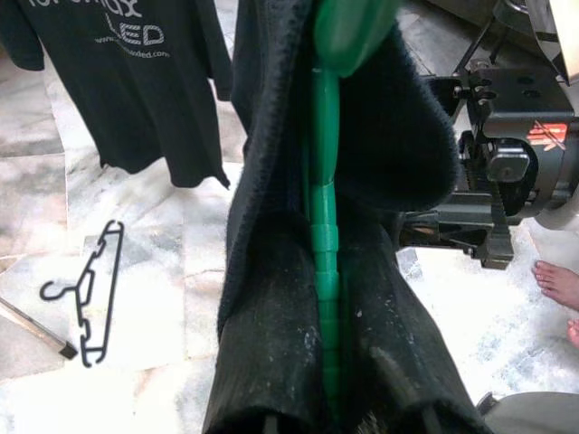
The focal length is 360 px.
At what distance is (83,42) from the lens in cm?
61.2

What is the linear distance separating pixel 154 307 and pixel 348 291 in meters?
0.891

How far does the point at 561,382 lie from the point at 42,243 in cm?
129.8

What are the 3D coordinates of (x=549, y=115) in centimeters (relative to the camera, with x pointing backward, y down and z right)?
(-12.3, -3.6, 8.9)

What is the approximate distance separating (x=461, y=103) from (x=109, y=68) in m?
0.682

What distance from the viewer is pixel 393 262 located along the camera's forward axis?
0.072m

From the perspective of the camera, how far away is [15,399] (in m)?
0.785

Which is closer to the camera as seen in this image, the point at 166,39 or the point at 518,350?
the point at 166,39

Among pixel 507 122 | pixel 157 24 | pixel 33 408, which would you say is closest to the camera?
pixel 507 122

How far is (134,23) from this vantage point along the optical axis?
57.0cm

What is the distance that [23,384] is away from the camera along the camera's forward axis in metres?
0.797

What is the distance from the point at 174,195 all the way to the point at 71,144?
15.66 inches

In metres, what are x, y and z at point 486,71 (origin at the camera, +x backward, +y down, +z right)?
(-0.145, -0.060, 0.080)

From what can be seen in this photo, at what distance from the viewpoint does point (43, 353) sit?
82.5 centimetres

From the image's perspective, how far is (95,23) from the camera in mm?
581

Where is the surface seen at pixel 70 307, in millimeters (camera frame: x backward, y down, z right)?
(-872, 212, -524)

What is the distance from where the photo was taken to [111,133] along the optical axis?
31.65 inches

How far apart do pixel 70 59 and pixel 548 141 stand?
0.745 m

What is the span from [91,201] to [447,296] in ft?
3.194

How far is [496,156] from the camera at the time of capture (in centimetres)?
13.0

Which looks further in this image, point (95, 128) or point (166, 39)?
point (95, 128)

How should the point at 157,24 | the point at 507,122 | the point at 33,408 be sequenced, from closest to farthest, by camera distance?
the point at 507,122 < the point at 157,24 < the point at 33,408

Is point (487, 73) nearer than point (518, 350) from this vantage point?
Yes
